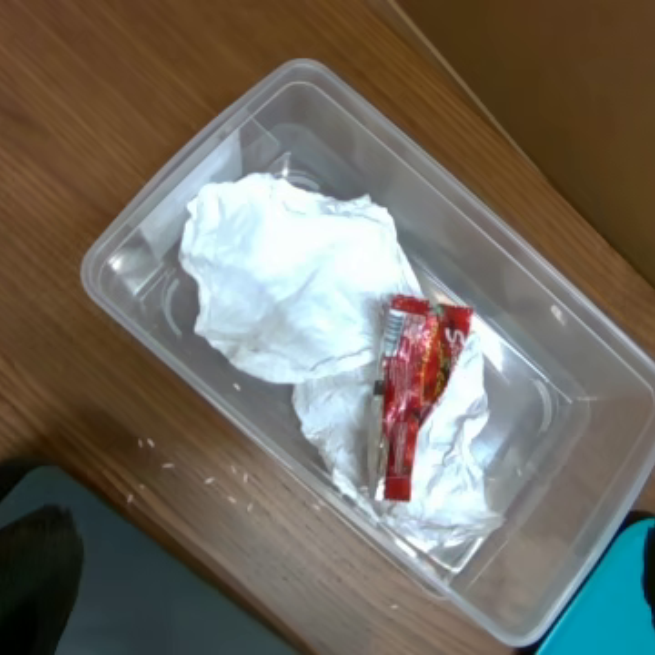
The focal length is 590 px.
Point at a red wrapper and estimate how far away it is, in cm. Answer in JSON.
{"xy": [408, 393], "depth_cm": 38.9}
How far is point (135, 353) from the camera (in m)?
0.395
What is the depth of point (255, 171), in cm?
41.3
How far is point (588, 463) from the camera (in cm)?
41.7
